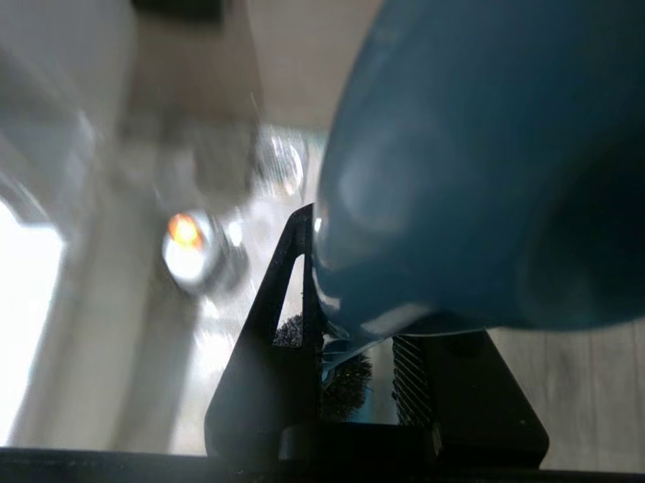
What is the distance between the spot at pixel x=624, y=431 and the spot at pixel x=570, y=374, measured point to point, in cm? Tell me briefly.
About 11.7 centimeters, straight-line.
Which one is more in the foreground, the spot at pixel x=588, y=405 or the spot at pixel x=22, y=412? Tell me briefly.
The spot at pixel x=22, y=412.
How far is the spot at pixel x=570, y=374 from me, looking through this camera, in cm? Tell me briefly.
It's about 71.6 centimeters away.
